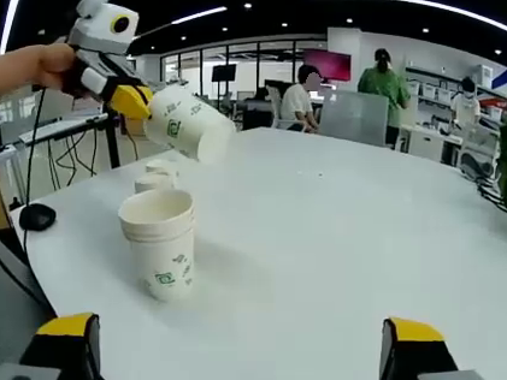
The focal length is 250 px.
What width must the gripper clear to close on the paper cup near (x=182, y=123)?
My estimate is 5.3 cm.

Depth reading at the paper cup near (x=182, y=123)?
I'd say 22.9 cm.

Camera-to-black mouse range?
Somewhere near 37.4 cm.

